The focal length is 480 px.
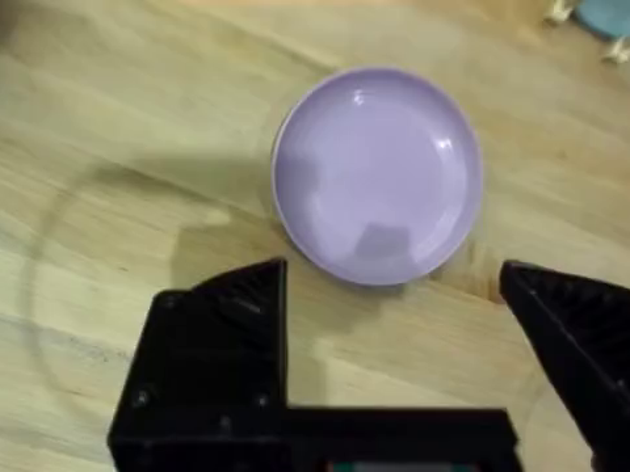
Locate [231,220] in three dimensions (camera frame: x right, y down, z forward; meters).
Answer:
(-0.068, -0.012, 0.388)

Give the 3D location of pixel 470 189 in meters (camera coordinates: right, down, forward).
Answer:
(0.131, -0.039, 0.412)

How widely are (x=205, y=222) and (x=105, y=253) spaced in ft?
0.268

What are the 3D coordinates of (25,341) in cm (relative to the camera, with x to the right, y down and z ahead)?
(-22.4, 8.2, 35.7)

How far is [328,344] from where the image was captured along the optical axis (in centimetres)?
40.8

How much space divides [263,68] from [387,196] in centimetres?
14.9

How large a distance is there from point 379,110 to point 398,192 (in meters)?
0.070

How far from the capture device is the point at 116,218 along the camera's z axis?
1.212ft

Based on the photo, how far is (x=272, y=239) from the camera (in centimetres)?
39.5

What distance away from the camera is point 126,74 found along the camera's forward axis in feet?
1.217

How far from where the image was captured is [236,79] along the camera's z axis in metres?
0.388

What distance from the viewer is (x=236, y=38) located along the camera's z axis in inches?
15.31

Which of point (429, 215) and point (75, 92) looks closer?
point (75, 92)

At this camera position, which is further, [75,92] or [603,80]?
[603,80]

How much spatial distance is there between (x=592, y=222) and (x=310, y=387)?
300 millimetres

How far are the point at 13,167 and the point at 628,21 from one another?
51.7 cm

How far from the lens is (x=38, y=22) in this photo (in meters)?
0.358

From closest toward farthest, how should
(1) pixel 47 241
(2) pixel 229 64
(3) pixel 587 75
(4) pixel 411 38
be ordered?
(1) pixel 47 241, (2) pixel 229 64, (4) pixel 411 38, (3) pixel 587 75

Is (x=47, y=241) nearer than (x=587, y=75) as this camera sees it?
Yes

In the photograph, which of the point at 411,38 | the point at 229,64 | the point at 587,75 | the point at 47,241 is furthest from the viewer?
the point at 587,75

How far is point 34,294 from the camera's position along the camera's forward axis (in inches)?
14.09

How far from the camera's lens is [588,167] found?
45.5cm

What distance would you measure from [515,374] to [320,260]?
21.3 centimetres
